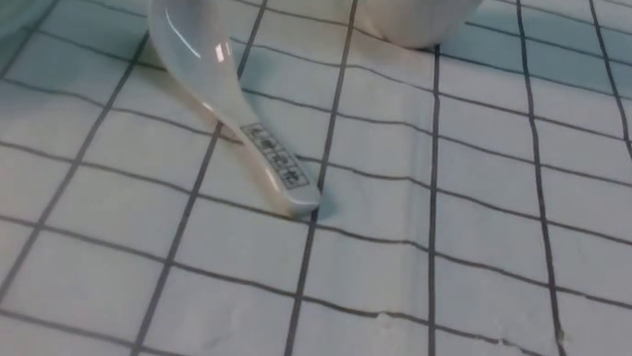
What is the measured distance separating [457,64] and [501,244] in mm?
139

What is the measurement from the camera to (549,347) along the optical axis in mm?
312

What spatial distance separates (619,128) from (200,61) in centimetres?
21.8

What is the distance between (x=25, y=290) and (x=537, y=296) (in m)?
0.19

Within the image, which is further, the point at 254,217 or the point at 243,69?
the point at 243,69

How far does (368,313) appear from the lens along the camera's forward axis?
30.4cm

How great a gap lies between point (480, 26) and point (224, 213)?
23.8cm

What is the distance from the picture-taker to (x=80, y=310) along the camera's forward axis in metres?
0.27

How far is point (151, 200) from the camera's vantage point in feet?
1.06

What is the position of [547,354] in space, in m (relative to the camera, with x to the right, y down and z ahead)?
(0.084, 0.064, 0.309)

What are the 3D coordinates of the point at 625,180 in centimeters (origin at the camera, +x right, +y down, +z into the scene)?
(14.6, 0.2, 40.8)

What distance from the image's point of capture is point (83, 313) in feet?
0.90

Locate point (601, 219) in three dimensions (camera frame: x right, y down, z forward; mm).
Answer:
(126, 19, 379)

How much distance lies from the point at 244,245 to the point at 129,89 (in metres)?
0.10

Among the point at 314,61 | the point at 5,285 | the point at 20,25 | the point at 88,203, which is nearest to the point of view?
the point at 5,285

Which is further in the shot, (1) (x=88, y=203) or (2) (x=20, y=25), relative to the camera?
(2) (x=20, y=25)

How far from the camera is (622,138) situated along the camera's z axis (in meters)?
0.44

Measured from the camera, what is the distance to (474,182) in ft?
1.25

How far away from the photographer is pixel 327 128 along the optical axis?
386 millimetres

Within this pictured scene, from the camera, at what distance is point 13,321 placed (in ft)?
0.87

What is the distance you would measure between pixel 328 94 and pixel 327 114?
0.02m

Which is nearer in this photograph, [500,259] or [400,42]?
[500,259]

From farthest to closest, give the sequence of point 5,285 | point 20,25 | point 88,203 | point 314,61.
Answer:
1. point 314,61
2. point 20,25
3. point 88,203
4. point 5,285
